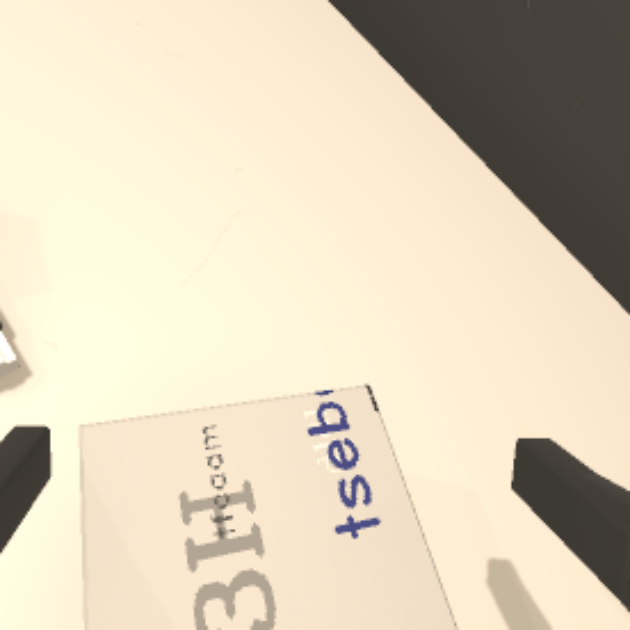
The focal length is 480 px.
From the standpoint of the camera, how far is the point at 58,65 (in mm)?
204

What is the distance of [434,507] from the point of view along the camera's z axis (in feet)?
0.54

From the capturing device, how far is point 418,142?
0.844 feet

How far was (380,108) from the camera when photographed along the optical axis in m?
0.26

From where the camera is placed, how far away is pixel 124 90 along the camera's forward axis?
0.689ft

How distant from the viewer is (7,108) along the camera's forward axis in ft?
0.60

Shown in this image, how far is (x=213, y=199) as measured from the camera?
0.20m

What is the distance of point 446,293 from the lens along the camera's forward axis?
0.21m

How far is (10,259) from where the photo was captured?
0.502ft
